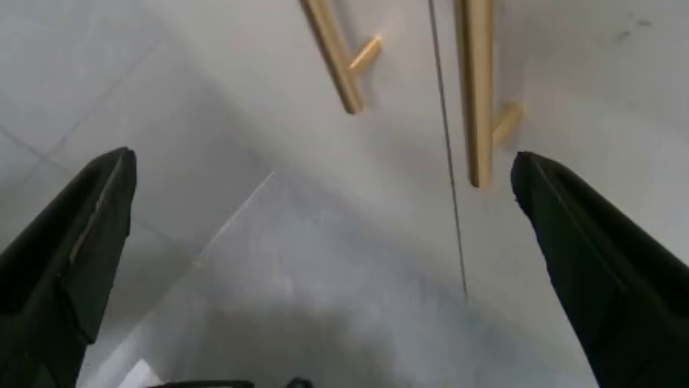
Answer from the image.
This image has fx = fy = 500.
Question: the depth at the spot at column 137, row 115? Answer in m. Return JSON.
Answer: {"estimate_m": 0.671}

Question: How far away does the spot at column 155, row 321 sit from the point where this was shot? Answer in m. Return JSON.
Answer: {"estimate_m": 0.931}

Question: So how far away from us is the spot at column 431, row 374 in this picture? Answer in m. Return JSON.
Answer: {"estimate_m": 0.747}

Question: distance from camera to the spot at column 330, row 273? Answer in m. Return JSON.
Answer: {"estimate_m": 0.848}

